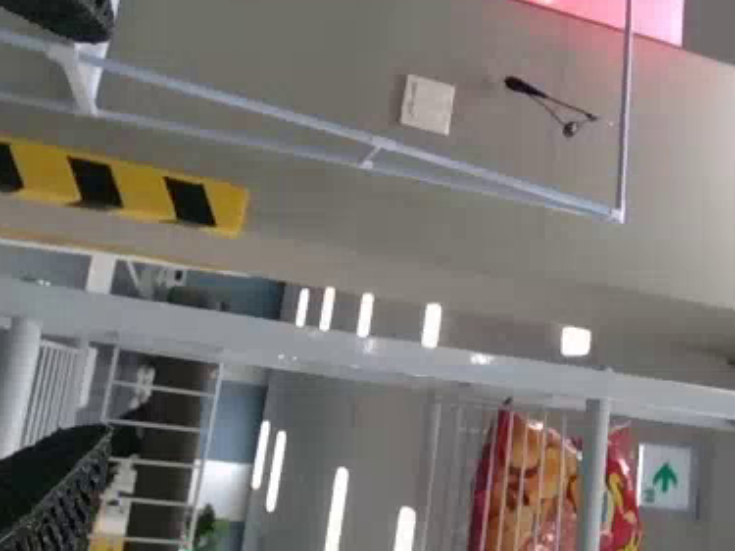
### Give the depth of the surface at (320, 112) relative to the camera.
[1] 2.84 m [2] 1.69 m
[2] 1.69 m

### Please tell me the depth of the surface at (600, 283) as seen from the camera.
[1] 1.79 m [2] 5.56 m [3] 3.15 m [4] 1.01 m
[1] 1.79 m

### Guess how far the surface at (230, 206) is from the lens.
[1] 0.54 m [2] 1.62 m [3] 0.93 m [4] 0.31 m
[2] 1.62 m

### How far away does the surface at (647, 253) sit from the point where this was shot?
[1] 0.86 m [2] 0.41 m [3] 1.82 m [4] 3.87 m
[3] 1.82 m

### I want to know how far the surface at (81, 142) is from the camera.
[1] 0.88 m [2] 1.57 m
[2] 1.57 m

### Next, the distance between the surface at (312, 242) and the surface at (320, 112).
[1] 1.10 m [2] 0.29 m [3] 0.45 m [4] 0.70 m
[2] 0.29 m

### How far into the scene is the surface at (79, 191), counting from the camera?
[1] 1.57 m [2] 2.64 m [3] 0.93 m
[1] 1.57 m

